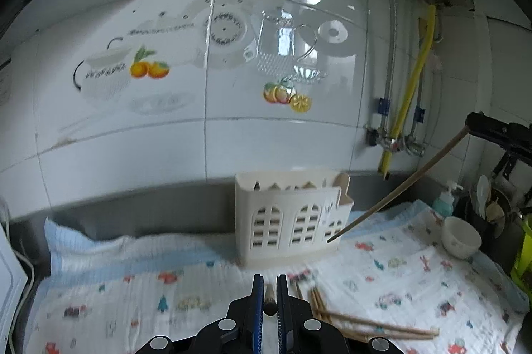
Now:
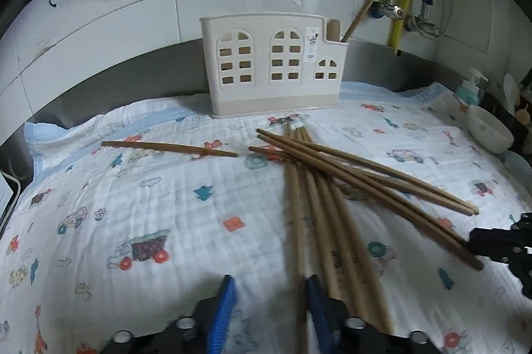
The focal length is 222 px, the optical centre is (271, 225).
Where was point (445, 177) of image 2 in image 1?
[416, 312]
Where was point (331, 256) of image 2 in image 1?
out of view
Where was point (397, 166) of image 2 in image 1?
[381, 316]
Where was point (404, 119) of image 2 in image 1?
[389, 255]
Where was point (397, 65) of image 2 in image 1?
[385, 186]
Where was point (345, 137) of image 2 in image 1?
[345, 293]
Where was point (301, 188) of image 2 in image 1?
hidden
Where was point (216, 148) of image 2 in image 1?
hidden
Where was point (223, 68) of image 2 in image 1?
[255, 234]
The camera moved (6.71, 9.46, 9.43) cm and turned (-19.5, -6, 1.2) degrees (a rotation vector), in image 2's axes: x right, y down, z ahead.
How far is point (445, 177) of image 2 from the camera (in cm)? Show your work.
Same point in image 1: (416, 312)
Lens distortion: too large to triangulate
Depth by eye ≈ 19.4 cm
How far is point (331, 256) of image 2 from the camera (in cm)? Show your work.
Same point in image 1: out of view, so can't triangulate
Depth by eye ≈ 13.6 cm
